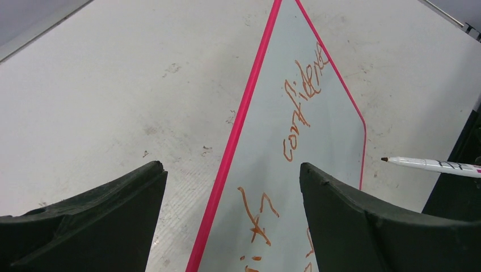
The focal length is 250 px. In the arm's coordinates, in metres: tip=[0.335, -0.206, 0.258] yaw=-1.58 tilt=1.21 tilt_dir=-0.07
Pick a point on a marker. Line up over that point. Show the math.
Marker: pixel (431, 165)
Going straight down, the gripper lands at: (228, 172)
Gap right in the picture ~ 0.170 m
Gap up in the picture ~ 0.014 m
Picture right, in the arm's axes = (cos(yaw), sin(yaw)) = (cos(-1.58), sin(-1.58)) = (-0.009, -1.000)
Picture up, in the arm's axes = (-sin(yaw), cos(yaw)) = (1.000, -0.009)
Move = gap right * picture right + gap up * picture up = 0.170 * (-0.009, -1.000) + 0.014 * (1.000, -0.009) = (0.012, -0.170) m
Goal = tip + move = (0.335, -0.206) + (0.012, -0.170) = (0.347, -0.376) m
Length of the move = sqrt(0.012**2 + (-0.170)**2) = 0.170 m
Lined up before the move (within 0.02 m)? 0.170 >= 0.02, so no
